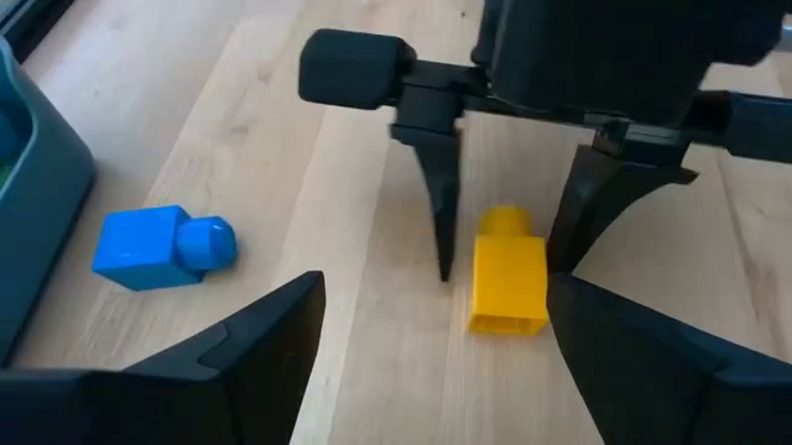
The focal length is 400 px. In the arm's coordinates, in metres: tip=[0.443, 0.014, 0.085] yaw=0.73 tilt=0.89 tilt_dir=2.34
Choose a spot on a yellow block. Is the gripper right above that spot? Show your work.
Yellow block: pixel (510, 263)
Going straight down, the gripper lands at: (431, 366)
Gap right in the image ≈ 0.035 m
Gap up in the image ≈ 0.036 m
Image right, in the arm's axes = (cos(yaw), sin(yaw)) = (cos(0.73), sin(0.73)) = (0.745, 0.667)
Image up, in the arm's axes = (-sin(yaw), cos(yaw)) = (-0.667, 0.745)
Move = gap right * image right + gap up * image up = 0.035 * (0.745, 0.667) + 0.036 * (-0.667, 0.745) = (0.002, 0.050) m
New position = tip + move = (0.443, 0.014) + (0.002, 0.050) = (0.445, 0.064) m
Distance to move = sqrt(0.002^2 + 0.050^2) = 0.050 m
Lined up (within 0.02 m)? 0.050 >= 0.02, so no
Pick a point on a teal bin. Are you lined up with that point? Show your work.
Teal bin: pixel (47, 171)
Going straight down, the gripper lands at: (431, 366)
Gap right in the image ≈ -0.198 m
Gap up in the image ≈ 0.092 m
Image right, in the arm's axes = (cos(yaw), sin(yaw)) = (cos(0.73), sin(0.73)) = (0.745, 0.667)
Image up, in the arm's axes = (-sin(yaw), cos(yaw)) = (-0.667, 0.745)
Move = gap right * image right + gap up * image up = -0.198 * (0.745, 0.667) + 0.092 * (-0.667, 0.745) = (-0.209, -0.064) m
New position = tip + move = (0.443, 0.014) + (-0.209, -0.064) = (0.234, -0.050) m
Distance to move = sqrt((-0.209)^2 + (-0.064)^2) = 0.219 m
Lined up (within 0.02 m)? 0.219 >= 0.02, so no
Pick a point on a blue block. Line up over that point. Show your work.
Blue block: pixel (161, 247)
Going straight down, the gripper lands at: (431, 366)
Gap right in the image ≈ -0.127 m
Gap up in the image ≈ 0.048 m
Image right, in the arm's axes = (cos(yaw), sin(yaw)) = (cos(0.73), sin(0.73)) = (0.745, 0.667)
Image up, in the arm's axes = (-sin(yaw), cos(yaw)) = (-0.667, 0.745)
Move = gap right * image right + gap up * image up = -0.127 * (0.745, 0.667) + 0.048 * (-0.667, 0.745) = (-0.127, -0.049) m
New position = tip + move = (0.443, 0.014) + (-0.127, -0.049) = (0.316, -0.035) m
Distance to move = sqrt((-0.127)^2 + (-0.049)^2) = 0.136 m
Already lined up (within 0.02 m)? 0.136 >= 0.02, so no
